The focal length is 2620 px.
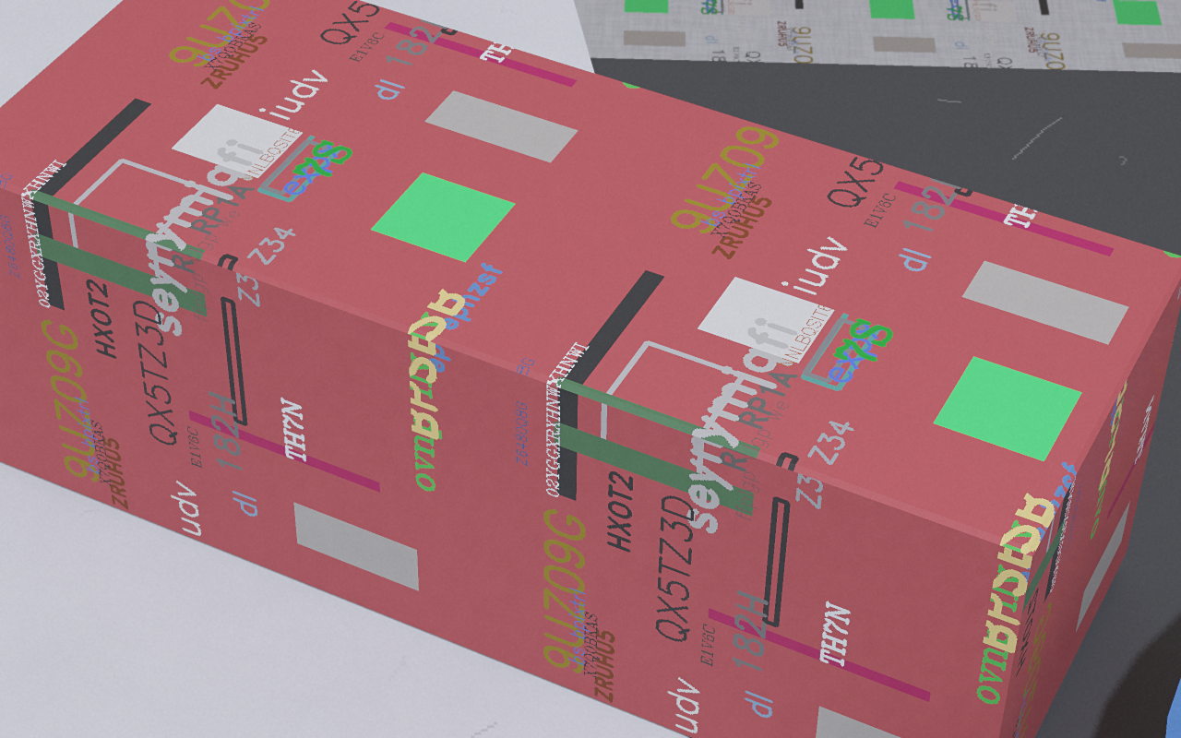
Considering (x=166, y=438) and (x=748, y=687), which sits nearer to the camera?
(x=748, y=687)

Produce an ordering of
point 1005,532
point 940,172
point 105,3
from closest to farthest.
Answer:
point 1005,532
point 940,172
point 105,3

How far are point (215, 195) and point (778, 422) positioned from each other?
0.103 meters

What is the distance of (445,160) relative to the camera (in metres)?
0.433

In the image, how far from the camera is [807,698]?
16.16 inches

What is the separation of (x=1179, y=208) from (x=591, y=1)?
5.256ft

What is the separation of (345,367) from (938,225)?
0.098 metres

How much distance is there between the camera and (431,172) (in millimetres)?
430

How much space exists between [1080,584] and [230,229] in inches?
5.84

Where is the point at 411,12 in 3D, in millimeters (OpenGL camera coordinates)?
(-40, 80, -585)

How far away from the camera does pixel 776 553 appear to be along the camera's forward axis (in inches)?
15.48

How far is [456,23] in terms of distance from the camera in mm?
582

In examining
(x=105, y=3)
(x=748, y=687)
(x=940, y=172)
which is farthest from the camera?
(x=105, y=3)

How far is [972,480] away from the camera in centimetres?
37.9

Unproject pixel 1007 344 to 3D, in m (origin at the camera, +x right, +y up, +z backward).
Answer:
(0.064, 0.004, -0.401)

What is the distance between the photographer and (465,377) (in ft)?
1.318

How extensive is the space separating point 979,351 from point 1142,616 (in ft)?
0.269

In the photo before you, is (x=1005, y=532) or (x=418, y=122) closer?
(x=1005, y=532)

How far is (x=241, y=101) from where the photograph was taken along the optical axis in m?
0.444

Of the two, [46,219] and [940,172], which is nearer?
[46,219]

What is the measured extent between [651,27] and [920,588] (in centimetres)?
173.5

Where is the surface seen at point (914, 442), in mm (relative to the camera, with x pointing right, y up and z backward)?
(48, -11, -384)

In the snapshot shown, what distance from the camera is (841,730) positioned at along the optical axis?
16.19 inches
